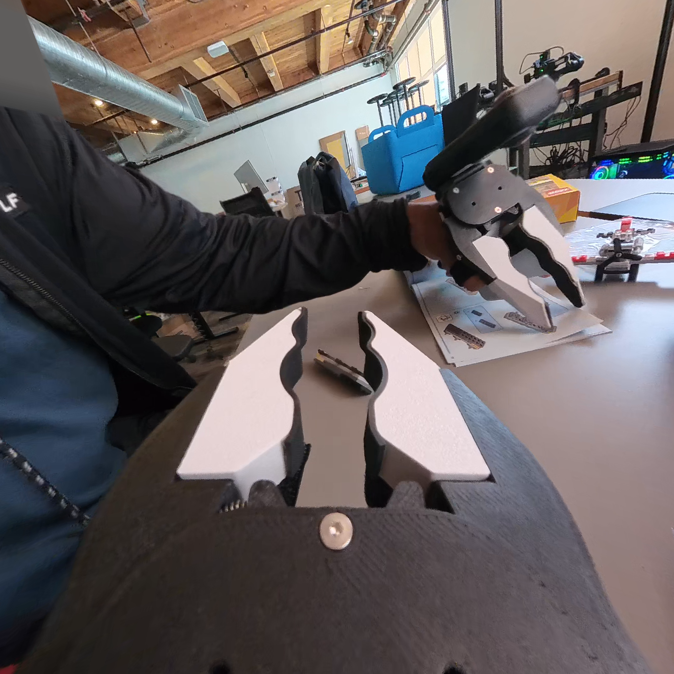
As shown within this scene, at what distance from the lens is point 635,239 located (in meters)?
0.285

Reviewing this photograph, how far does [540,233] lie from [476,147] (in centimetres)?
10.2

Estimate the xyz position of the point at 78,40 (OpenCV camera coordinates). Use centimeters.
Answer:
(-298.1, -342.7, 326.5)

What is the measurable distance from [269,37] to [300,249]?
695.8 centimetres

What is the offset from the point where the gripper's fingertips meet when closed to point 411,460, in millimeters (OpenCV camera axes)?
(19, 44, -86)

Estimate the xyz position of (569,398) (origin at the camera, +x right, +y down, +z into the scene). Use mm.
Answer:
(160, 43, 195)

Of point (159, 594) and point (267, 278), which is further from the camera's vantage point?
point (267, 278)

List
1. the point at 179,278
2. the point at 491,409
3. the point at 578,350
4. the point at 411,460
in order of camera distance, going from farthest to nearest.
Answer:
1. the point at 179,278
2. the point at 578,350
3. the point at 491,409
4. the point at 411,460

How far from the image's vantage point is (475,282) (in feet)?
0.938

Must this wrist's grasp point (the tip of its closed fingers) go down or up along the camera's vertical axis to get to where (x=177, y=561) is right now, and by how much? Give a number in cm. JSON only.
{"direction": "down", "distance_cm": 5.1}

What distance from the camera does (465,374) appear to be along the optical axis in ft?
0.799

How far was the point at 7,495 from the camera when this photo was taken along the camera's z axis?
19.7 centimetres

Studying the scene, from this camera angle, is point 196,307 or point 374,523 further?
point 196,307

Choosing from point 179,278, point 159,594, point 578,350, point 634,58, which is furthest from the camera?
point 634,58

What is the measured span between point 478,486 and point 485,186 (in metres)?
0.288

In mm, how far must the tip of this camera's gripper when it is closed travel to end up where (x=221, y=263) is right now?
261

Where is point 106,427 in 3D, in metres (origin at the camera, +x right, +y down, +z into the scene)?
(-0.218, 0.086, 0.267)

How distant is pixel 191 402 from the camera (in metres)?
0.080

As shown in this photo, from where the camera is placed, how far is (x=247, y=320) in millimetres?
2770

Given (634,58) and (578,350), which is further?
(634,58)

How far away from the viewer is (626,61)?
2.265 meters

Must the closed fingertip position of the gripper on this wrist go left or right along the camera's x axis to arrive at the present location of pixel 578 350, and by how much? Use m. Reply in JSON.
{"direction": "right", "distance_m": 0.197}

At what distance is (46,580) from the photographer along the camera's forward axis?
8.16 inches

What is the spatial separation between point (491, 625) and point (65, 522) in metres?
0.321

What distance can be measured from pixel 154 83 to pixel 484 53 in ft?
16.454

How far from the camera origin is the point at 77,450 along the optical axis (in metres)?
0.237
